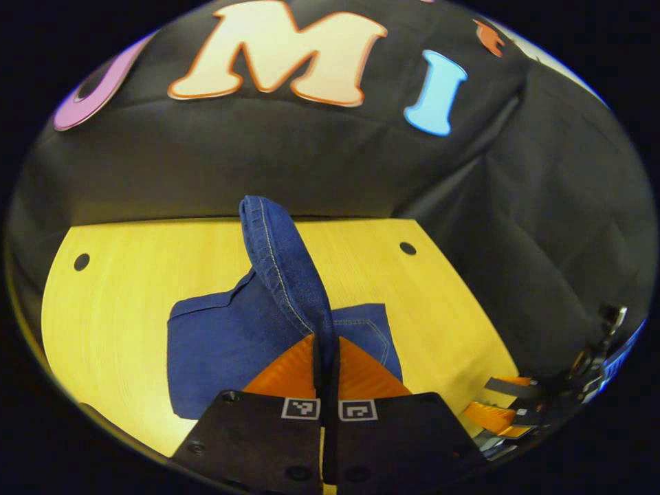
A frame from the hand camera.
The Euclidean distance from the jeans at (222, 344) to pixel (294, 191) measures fifteen inches.
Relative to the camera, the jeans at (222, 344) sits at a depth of ten inches.
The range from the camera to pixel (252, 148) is fourteen inches.
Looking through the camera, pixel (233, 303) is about twelve inches away.
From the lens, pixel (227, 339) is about ten inches away.
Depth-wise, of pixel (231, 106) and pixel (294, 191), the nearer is pixel (231, 106).
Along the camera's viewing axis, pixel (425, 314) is seventeen inches out.
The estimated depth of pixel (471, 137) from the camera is nineteen inches.
